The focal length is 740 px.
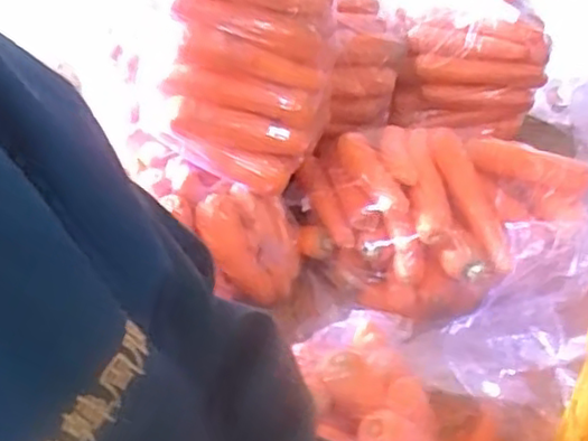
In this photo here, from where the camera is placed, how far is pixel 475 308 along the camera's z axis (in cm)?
103.4

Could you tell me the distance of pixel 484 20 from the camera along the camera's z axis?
121.3 centimetres

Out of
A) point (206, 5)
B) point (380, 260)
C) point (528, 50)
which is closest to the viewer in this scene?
point (206, 5)

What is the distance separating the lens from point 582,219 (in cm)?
102.3

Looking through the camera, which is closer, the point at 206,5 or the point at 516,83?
the point at 206,5

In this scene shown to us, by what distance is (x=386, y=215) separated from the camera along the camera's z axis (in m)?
1.028

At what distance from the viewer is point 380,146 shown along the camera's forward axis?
43.06 inches

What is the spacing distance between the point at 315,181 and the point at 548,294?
366mm

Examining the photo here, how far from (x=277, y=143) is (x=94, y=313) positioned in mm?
815

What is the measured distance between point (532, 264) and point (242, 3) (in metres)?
0.511

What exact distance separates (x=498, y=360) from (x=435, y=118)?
0.454m

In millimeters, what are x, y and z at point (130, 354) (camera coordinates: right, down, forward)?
(-46, 38, 207)

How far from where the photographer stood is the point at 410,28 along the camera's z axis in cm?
127.1

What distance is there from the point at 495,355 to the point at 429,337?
9.0 cm

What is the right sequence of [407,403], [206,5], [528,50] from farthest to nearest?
[528,50] → [206,5] → [407,403]

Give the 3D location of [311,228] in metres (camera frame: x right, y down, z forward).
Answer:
(0.027, 0.013, 1.139)

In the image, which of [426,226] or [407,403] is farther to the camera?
[426,226]

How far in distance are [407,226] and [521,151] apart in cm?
21.7

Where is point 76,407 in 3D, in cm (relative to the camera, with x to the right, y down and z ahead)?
(-5.9, 5.1, 20.0)

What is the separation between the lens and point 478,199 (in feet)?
3.532

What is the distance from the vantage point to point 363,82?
1.213 meters

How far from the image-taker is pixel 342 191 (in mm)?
1077
